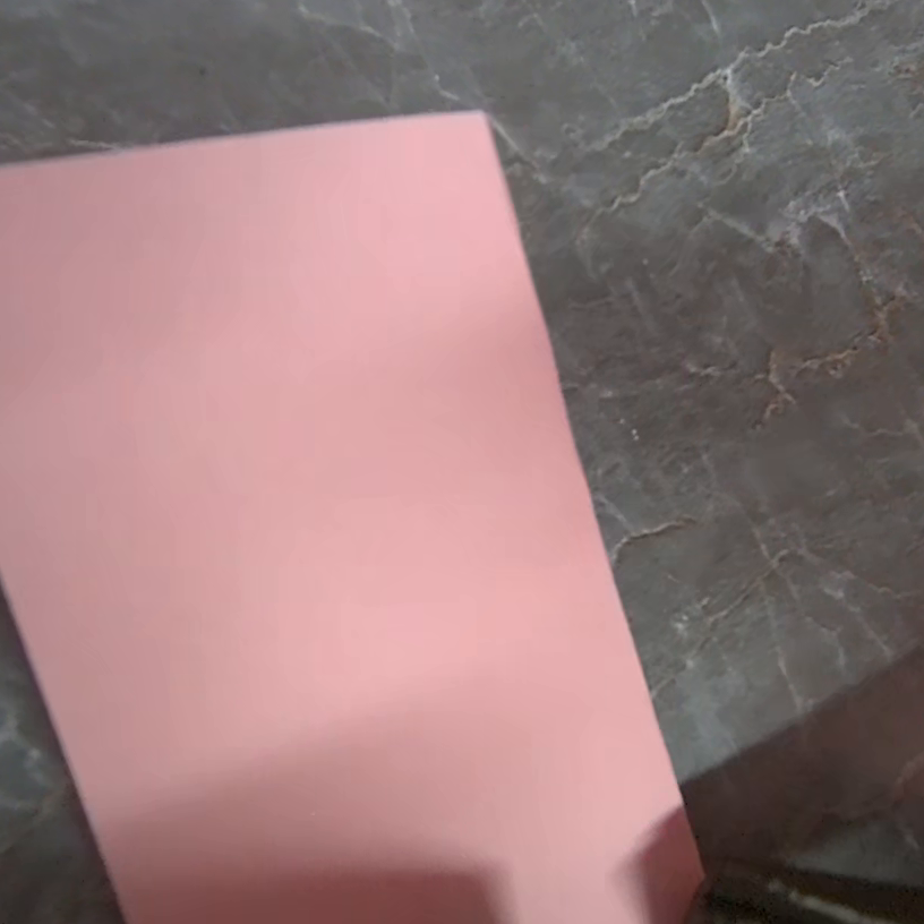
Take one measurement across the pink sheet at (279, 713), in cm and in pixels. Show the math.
Physical size ≈ 7.8 cm
Opposite edges: (73, 775), (621, 612)
Size in the image = √((621 − 73)² + (775 − 612)²) = 572 px
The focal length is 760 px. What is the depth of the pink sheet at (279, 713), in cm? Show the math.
Distance = focal length × physical size / size in the image = 760 × 7.8 / 572 = 10.4 cm
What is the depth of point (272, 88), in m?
0.119
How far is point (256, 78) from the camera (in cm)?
11.8
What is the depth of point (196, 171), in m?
0.111
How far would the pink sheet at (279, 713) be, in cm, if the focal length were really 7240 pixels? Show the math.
Distance = focal length × physical size / size in the image = 7240 × 7.8 / 572 = 98.7 cm
